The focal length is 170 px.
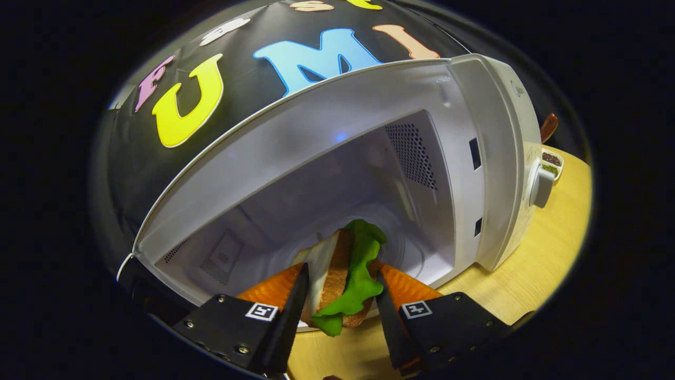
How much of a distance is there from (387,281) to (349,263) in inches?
1.24

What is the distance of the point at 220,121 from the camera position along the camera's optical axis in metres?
0.312

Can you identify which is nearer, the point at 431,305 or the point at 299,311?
the point at 431,305

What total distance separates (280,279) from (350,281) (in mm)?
50

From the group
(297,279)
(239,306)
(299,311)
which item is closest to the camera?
(239,306)

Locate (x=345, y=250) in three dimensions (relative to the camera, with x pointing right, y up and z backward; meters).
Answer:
(0.005, -0.048, -0.121)

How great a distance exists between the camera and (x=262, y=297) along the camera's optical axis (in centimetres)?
7.2

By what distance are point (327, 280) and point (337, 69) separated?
20.04 inches

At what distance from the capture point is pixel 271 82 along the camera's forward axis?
0.317 metres

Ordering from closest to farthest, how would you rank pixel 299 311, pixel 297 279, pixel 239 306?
pixel 239 306, pixel 299 311, pixel 297 279

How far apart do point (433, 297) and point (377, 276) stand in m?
0.051

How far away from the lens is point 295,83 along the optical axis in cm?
33.1

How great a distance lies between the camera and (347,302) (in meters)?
0.088

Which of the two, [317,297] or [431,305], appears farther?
[317,297]

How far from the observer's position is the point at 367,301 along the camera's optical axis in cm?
9.3

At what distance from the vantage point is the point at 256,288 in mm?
82

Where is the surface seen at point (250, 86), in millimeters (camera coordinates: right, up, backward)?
(-232, 320, -306)

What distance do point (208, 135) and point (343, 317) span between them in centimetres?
49.1

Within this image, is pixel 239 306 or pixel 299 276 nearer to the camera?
pixel 239 306

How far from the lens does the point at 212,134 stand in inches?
12.42

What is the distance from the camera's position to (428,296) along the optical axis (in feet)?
0.230

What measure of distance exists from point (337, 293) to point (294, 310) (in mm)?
33

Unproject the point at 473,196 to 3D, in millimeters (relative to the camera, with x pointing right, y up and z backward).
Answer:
(97, -2, -93)
